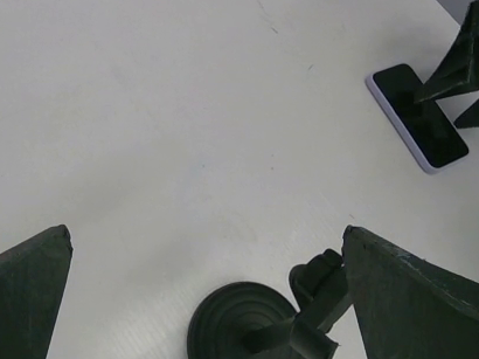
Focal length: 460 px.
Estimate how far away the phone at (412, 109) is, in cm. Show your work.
Real span ≈ 14.3 cm
Edges: (386, 70), (449, 164)
Apparent span = √((449 - 386)² + (164 - 70)²) = 113 px
Depth = focal length · real span / apparent span = 460 · 14.3 / 113 = 58.2 cm
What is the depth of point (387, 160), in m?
0.547
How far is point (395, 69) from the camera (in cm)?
59.8
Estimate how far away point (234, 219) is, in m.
0.470
